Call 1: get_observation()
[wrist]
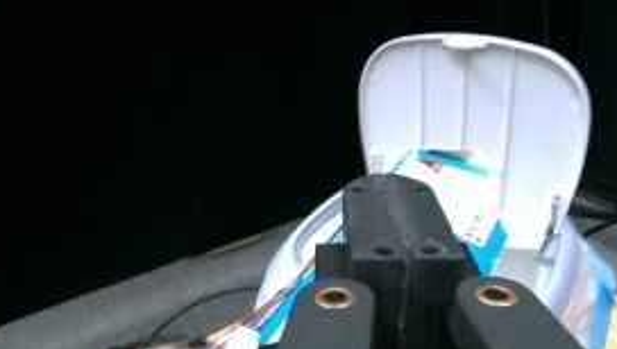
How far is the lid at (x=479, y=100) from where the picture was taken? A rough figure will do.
0.33 meters.
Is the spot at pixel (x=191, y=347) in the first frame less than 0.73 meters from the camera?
Yes
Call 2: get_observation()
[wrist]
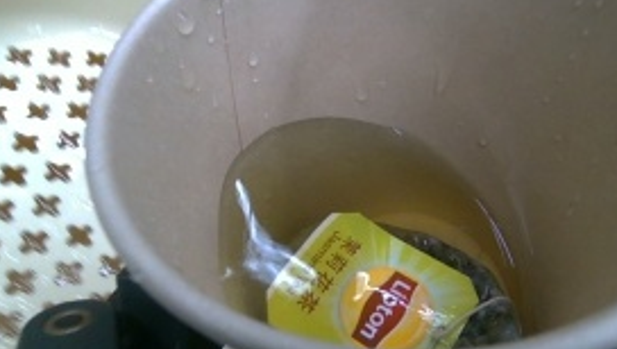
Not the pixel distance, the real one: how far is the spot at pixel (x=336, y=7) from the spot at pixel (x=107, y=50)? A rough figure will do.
About 0.10 meters, straight-line.
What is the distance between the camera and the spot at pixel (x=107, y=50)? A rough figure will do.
The spot at pixel (x=107, y=50) sits about 0.17 meters away.
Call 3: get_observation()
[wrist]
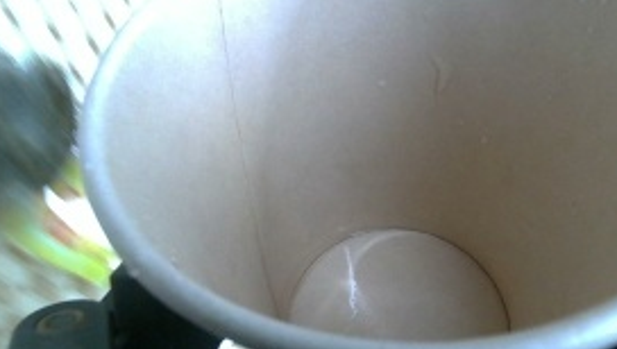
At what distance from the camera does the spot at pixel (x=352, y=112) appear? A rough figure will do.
Roughly 0.13 meters from the viewpoint.
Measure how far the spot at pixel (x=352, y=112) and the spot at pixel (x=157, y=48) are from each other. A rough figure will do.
They're about 0.06 meters apart.
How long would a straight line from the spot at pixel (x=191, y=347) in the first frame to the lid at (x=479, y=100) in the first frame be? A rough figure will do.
Straight line: 0.31 meters.
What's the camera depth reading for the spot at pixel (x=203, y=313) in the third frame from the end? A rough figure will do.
Close to 1.57 meters.
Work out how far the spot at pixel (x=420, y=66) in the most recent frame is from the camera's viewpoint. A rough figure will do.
Estimated at 0.11 meters.
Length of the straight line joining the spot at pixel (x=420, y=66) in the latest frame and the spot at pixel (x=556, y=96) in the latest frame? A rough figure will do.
approx 0.03 meters
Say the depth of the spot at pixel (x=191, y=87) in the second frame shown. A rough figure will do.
Close to 0.09 meters.
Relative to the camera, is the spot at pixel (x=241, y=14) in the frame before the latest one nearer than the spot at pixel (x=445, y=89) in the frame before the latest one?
Yes
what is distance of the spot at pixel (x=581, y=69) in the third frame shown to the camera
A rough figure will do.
I'd estimate 0.09 meters.
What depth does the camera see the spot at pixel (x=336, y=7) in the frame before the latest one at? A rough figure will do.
It's 0.10 meters away.
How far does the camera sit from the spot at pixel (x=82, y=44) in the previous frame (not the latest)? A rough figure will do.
Looks like 0.17 meters.
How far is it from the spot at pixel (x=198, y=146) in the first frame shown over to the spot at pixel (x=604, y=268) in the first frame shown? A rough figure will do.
Somewhere around 1.33 meters.
